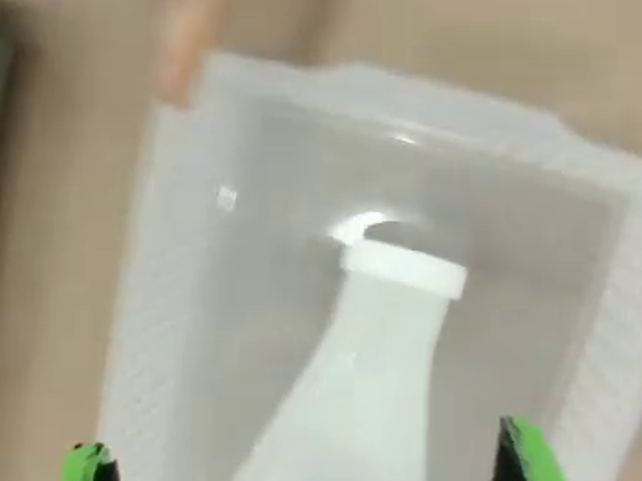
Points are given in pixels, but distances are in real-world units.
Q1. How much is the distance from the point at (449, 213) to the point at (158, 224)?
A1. Roughly 13.3 cm

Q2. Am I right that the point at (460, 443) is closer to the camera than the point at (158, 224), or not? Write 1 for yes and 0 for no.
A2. 0

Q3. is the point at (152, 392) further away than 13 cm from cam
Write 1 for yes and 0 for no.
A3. 1

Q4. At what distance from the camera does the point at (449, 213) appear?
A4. Roughly 30.7 cm

